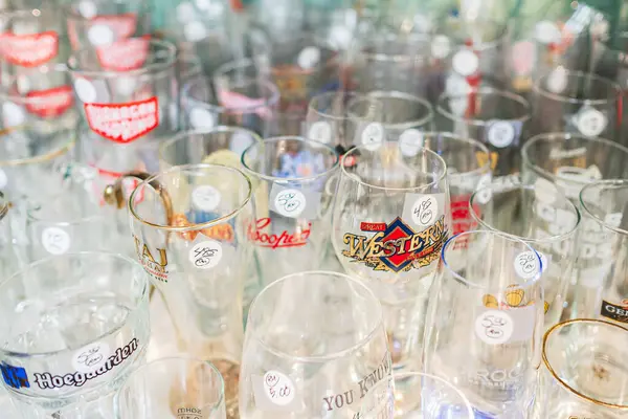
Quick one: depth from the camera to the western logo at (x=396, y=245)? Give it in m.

About 0.580 metres from the camera.

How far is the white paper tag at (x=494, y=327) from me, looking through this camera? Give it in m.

The white paper tag at (x=494, y=327) sits about 0.534 metres away.

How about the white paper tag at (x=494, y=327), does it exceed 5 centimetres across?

No

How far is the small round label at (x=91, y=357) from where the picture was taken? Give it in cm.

It's 52.9 centimetres away.

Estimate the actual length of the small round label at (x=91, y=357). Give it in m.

It measures roughly 0.021 metres.

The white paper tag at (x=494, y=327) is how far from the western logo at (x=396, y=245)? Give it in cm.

Estimated: 7.6 centimetres.

